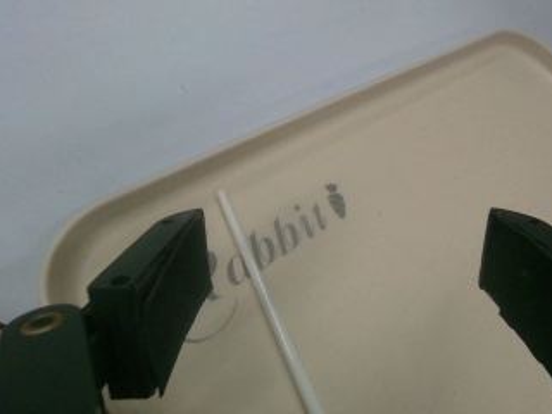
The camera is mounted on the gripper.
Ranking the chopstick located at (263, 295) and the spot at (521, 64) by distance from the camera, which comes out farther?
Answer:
The spot at (521, 64)
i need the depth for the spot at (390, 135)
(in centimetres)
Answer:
21.9 cm
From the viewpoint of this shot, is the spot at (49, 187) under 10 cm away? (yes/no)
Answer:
No
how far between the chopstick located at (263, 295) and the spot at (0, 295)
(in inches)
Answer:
3.8 in
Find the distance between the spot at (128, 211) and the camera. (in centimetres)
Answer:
16.4 cm
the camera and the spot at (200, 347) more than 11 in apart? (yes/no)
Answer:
No
